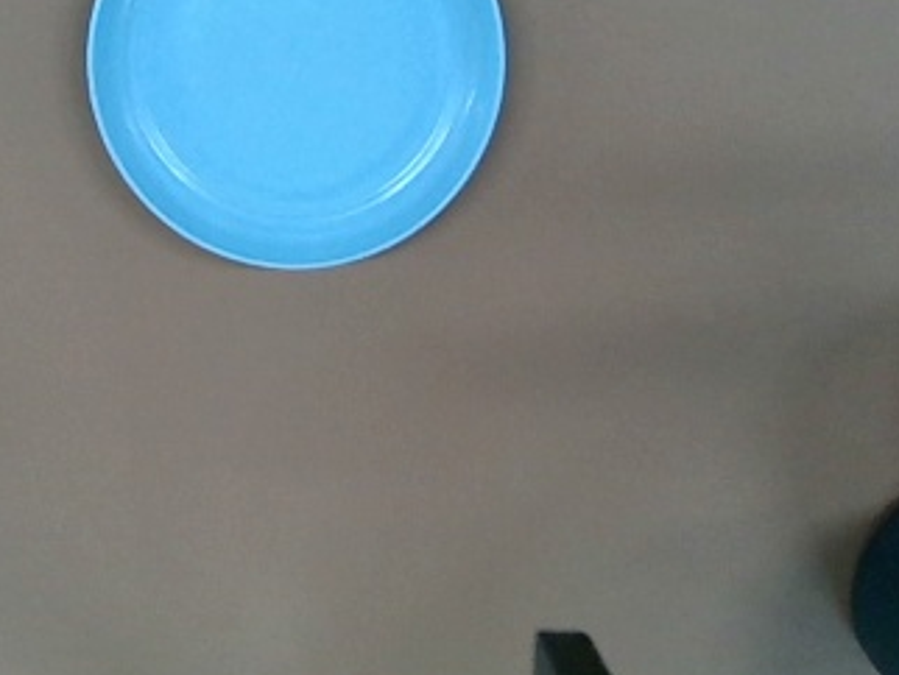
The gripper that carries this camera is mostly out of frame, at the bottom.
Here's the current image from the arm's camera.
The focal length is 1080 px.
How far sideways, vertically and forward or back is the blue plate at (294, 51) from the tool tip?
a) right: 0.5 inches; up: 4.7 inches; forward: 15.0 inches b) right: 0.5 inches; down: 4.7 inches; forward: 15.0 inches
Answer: a)
